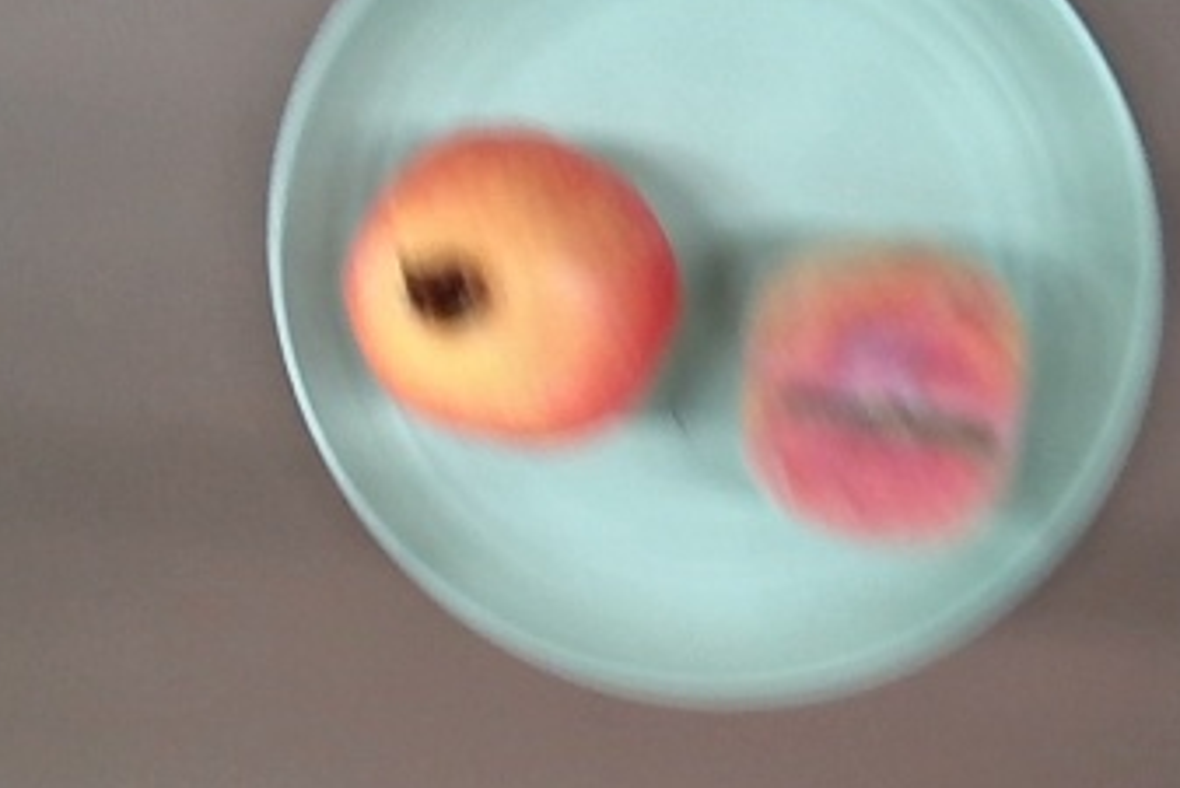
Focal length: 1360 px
[request] What does the apple measure across?
(A) 1.9in (B) 1.2in (C) 2.9in
[reply] C
